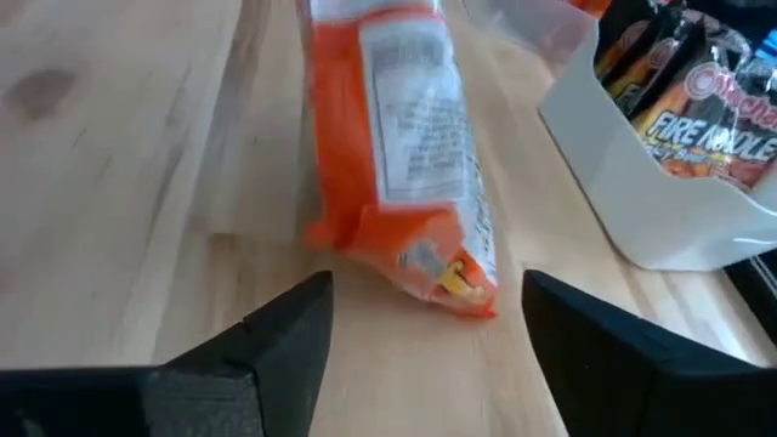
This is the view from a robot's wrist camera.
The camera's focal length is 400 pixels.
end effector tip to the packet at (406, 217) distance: 0.8 inches
